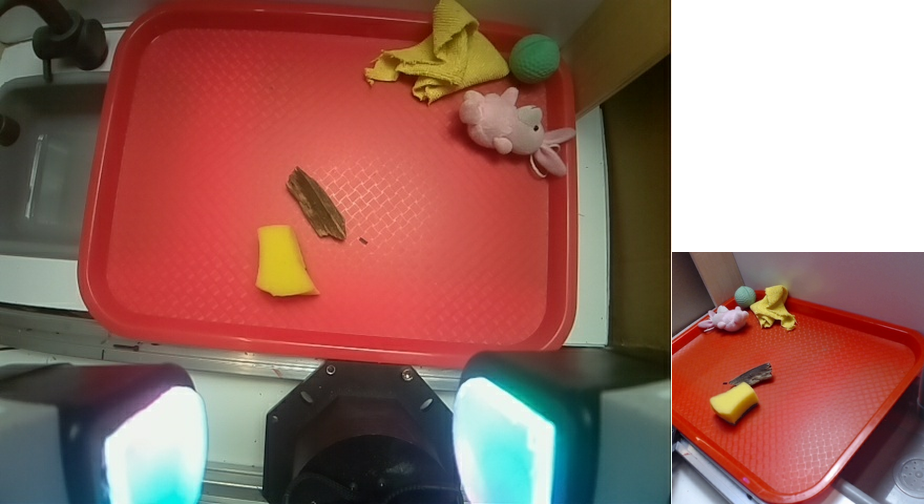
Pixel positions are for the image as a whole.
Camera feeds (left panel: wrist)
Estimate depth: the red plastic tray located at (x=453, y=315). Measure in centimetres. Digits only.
28.0
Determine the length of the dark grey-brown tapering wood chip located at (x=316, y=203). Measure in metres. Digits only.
0.067
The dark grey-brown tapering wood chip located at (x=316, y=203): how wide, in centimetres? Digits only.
2.4
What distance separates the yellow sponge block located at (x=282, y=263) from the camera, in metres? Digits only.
0.257
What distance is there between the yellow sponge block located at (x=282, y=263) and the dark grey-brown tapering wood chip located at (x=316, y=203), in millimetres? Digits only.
56
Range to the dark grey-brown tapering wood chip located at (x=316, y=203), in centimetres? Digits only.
27.4
